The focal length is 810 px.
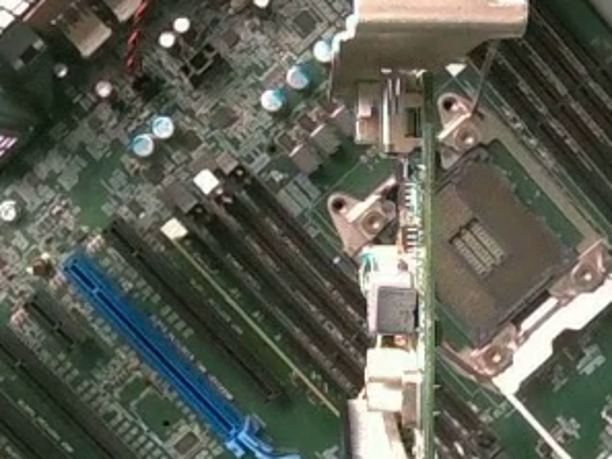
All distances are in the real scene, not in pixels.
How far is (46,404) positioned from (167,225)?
8.8 centimetres

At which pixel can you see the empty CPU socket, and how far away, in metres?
(507, 241), 0.307 metres

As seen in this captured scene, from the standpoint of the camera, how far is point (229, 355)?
307mm

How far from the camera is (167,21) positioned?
30.2 cm

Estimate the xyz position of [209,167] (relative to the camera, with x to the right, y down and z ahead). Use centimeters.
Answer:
(-3.5, -2.2, 30.4)

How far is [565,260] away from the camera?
307 millimetres

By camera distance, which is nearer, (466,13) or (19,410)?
(466,13)

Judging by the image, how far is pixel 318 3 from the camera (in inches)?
11.96

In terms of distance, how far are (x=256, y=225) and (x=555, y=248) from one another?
0.114 meters

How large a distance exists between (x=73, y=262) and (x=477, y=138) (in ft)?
0.512

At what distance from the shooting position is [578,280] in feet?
0.999

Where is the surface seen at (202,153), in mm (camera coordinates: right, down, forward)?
(-38, -28, 307)

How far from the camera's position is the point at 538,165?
0.306 metres

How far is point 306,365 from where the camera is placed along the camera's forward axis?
12.17 inches

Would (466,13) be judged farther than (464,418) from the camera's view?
No

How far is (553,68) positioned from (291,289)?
0.128m

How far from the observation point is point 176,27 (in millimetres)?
294

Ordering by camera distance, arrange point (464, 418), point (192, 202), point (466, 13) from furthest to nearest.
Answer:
point (464, 418) > point (192, 202) > point (466, 13)

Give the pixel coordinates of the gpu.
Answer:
[390, 309]
